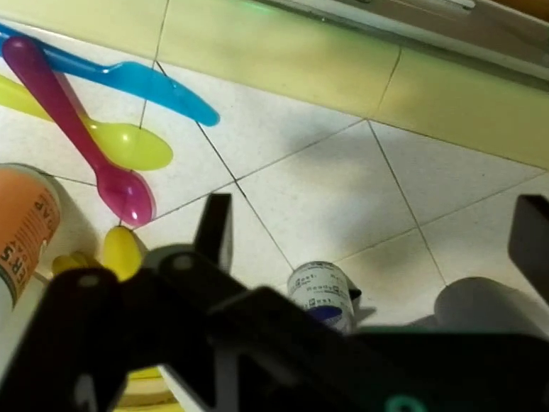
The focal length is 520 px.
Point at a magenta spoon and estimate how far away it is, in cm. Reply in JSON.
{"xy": [125, 193], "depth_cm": 37.9}
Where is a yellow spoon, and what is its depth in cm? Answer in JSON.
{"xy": [135, 148], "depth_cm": 37.4}
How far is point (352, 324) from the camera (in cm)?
40.8
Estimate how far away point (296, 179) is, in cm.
39.6
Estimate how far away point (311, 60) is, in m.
0.344
